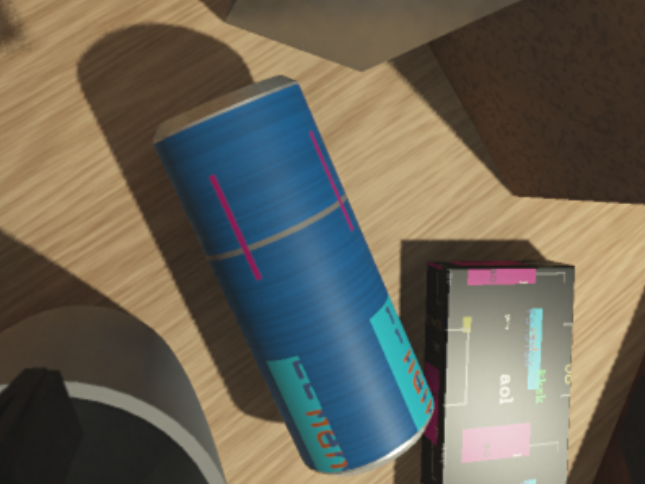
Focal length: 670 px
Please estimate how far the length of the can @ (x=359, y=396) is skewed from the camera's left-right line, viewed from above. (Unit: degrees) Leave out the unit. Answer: 66
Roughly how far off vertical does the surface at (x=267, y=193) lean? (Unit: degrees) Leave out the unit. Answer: 85
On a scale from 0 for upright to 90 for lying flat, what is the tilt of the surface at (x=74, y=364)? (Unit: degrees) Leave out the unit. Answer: 0
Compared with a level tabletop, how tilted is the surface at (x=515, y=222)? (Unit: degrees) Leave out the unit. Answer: 0
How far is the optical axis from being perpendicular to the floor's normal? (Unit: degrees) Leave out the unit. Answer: 74
